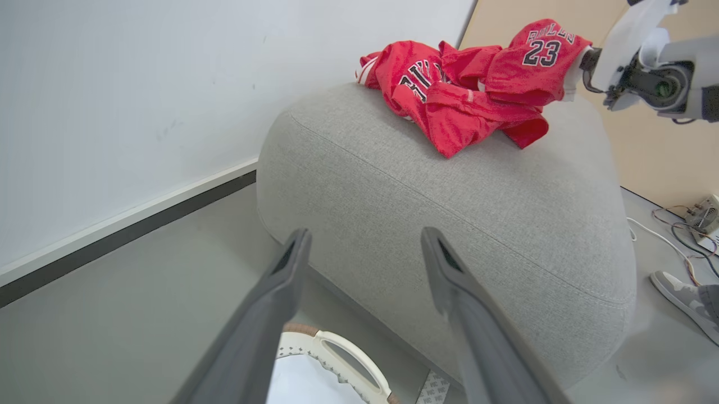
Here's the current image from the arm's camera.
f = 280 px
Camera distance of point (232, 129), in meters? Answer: 0.622 meters.
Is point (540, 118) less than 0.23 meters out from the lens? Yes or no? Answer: No.
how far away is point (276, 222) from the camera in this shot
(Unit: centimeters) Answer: 48.0 centimeters.
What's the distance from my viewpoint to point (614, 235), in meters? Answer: 0.338 meters.
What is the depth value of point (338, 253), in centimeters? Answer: 41.5 centimeters.
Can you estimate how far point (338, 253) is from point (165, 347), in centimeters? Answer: 33.0 centimeters.
